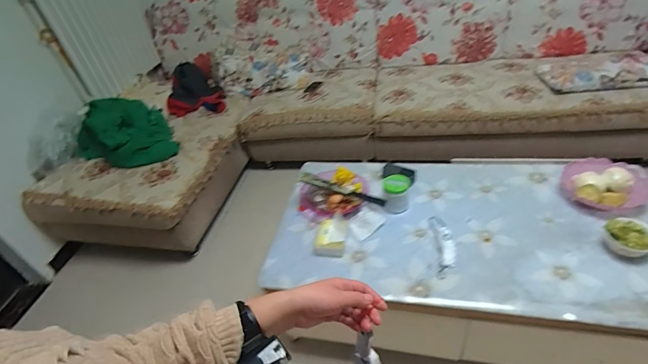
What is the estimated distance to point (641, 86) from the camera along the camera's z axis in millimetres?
1606

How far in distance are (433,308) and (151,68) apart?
7.116 feet

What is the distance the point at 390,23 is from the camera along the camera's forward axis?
2.17 meters

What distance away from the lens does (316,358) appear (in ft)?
4.46

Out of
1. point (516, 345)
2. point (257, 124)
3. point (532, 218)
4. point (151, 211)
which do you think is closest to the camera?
point (516, 345)

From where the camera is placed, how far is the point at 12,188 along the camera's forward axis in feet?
5.39

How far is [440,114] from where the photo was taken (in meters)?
1.76

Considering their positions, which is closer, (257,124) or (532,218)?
(532,218)

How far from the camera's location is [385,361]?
1.23 meters

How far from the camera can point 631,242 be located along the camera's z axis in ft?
3.17

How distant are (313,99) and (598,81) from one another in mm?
1362

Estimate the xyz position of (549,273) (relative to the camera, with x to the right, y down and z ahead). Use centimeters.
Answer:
(64.9, 26.4, 102.3)

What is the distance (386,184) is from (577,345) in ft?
2.32

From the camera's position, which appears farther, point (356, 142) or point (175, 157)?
point (356, 142)

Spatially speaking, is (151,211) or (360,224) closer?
(360,224)

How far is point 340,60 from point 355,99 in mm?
481

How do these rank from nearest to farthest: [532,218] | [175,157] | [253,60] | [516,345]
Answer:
1. [516,345]
2. [532,218]
3. [175,157]
4. [253,60]

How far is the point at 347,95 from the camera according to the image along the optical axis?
192.6 cm

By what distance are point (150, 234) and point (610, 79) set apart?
222.7 cm

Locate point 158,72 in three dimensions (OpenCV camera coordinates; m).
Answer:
(-1.070, -0.707, 2.291)

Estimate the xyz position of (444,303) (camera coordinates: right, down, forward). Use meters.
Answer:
(0.341, 0.344, 1.005)

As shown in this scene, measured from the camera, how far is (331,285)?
494 mm

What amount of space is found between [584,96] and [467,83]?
0.52 meters
